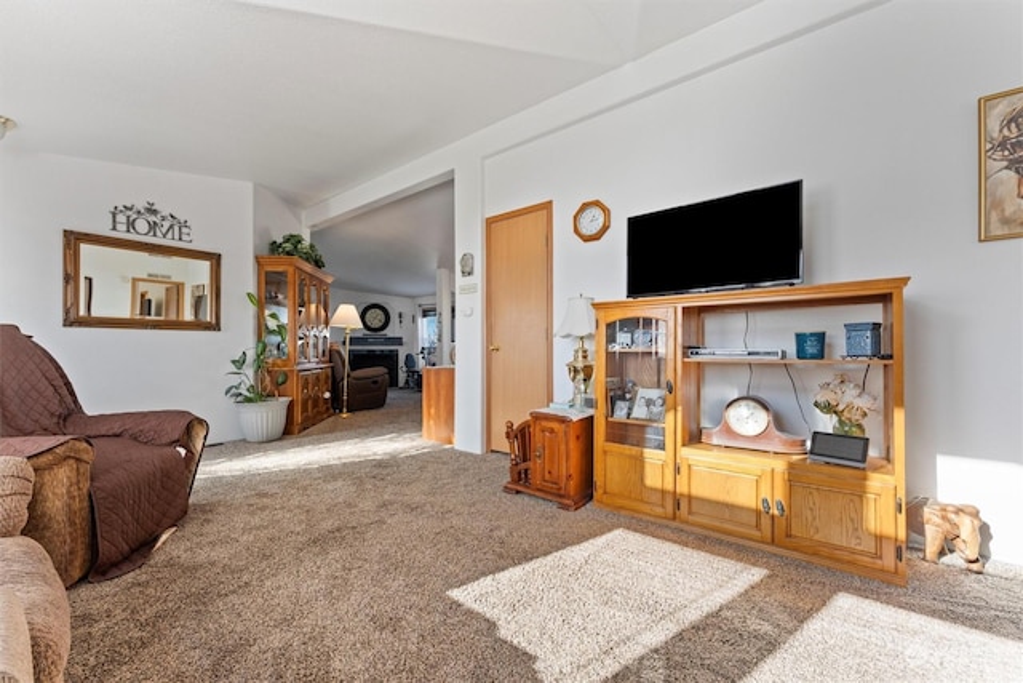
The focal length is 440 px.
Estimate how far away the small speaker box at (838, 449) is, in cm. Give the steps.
Endpoints: (809, 445), (868, 453)
Real span ~ 25.2 cm
Apparent span = sqrt((868 - 809)**2 + (453 - 445)**2) = 60 px
Depth = focal length * real span / apparent span = 440 * 25.2 / 60 = 184.8 cm
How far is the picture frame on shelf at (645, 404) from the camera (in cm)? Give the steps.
Endpoints: (630, 411), (664, 411)
Real span ~ 18.6 cm
Apparent span = 664 - 630 = 34 px
Depth = focal length * real span / apparent span = 440 * 18.6 / 34 = 240.7 cm
